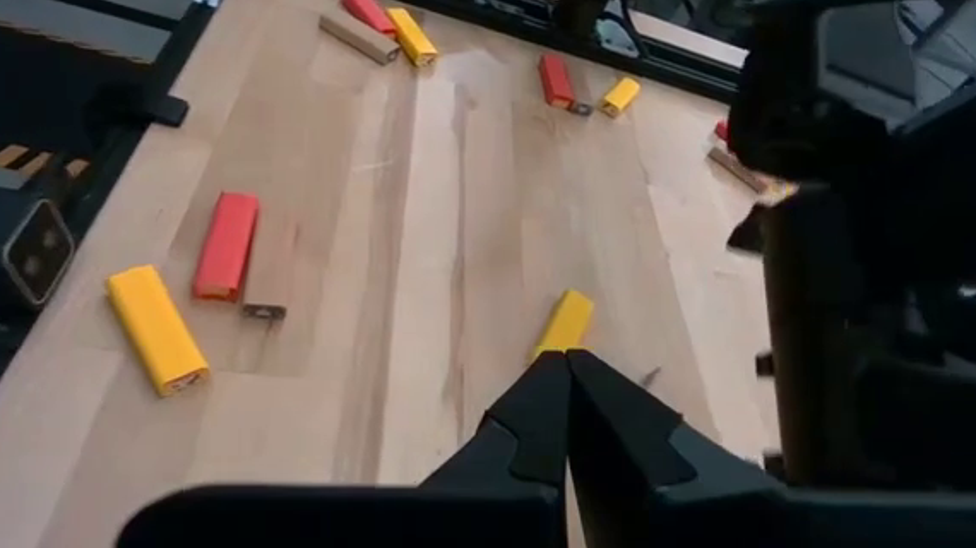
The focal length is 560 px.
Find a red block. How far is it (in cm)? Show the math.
Position in the image: (225, 254)
Edge pixels: (206, 241), (247, 252)
Span in the image = sqrt((247 - 206)^2 + (252 - 241)^2) = 42 px
Real span: about 2.5 cm
Distance from the camera = focal length * real span / span in the image = 560 * 2.5 / 42 = 33.3 cm
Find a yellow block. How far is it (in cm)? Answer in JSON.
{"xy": [148, 314], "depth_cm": 29.1}
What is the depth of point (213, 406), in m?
0.288
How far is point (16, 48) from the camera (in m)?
1.428
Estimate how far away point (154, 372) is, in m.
0.276
